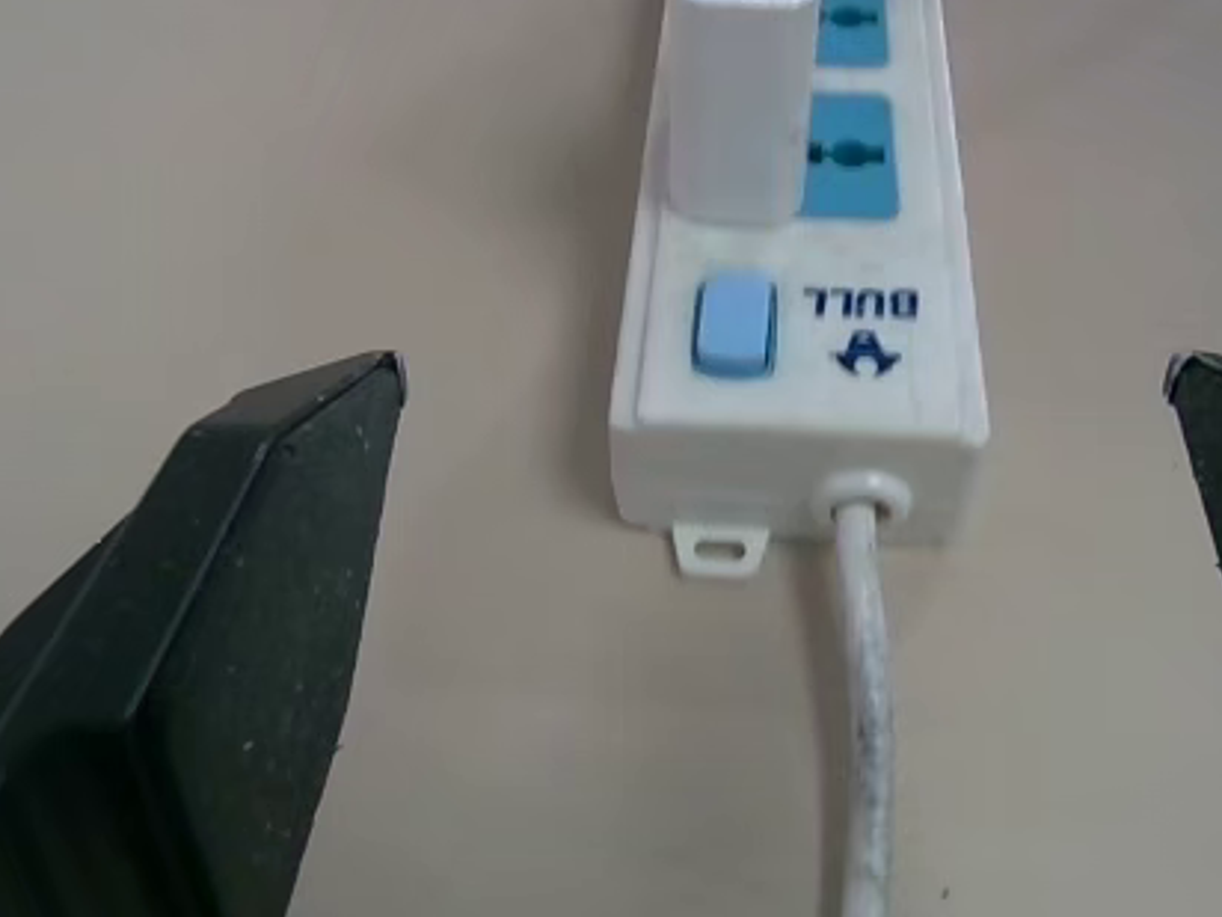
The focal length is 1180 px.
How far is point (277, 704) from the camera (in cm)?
7.3
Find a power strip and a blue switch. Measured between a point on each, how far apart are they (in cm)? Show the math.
Power strip: at (799, 378), depth ≈ 17.6 cm
Blue switch: at (734, 348), depth ≈ 17.5 cm
Difference in the image plane ≈ 1.1 cm
Depth difference = 17.6 − 17.5 = 0.1 cm
Straight-line distance = √(difference in the image plane² + depth difference²) = √(1.1² + 0.1²) = 1.1 cm
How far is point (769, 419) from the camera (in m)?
0.172
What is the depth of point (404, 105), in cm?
25.9
